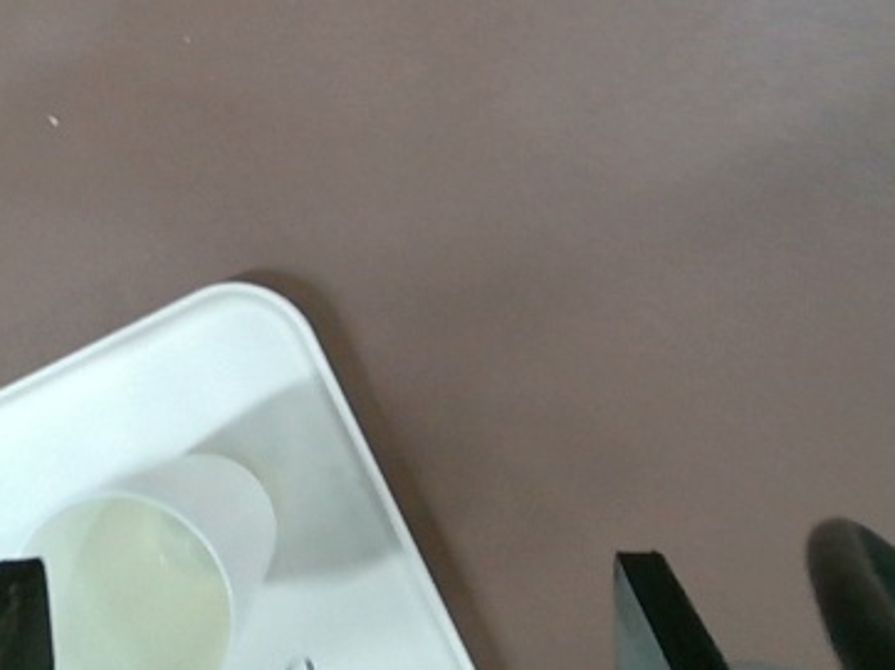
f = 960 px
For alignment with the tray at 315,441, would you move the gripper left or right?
left

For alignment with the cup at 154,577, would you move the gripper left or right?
left

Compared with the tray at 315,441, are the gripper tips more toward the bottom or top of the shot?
bottom

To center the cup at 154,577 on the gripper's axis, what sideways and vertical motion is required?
left: 0.077 metres; down: 0.094 metres

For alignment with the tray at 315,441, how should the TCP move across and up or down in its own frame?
left: 0.018 metres; down: 0.049 metres

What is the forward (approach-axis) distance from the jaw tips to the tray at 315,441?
0.202 metres

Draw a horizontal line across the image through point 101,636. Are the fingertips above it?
yes

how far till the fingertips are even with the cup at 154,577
0.182 metres

